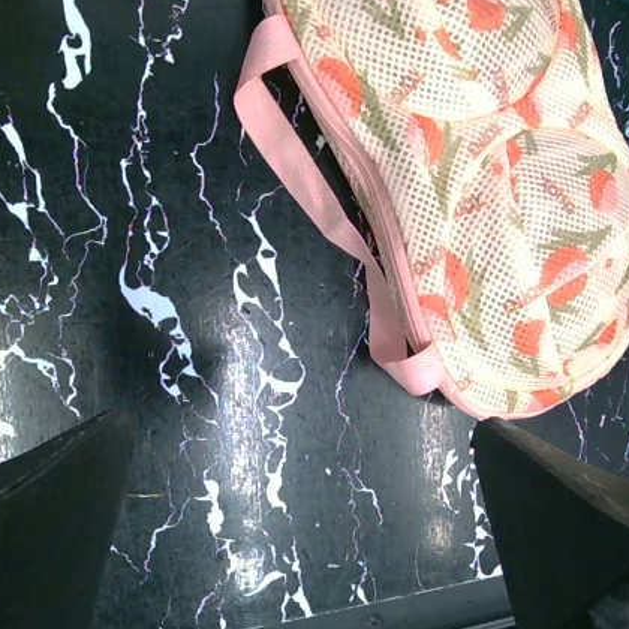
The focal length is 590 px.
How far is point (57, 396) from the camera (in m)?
0.27
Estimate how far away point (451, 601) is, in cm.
35.5
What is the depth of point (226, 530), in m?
0.30
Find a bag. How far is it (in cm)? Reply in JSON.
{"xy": [456, 98], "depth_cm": 27.9}
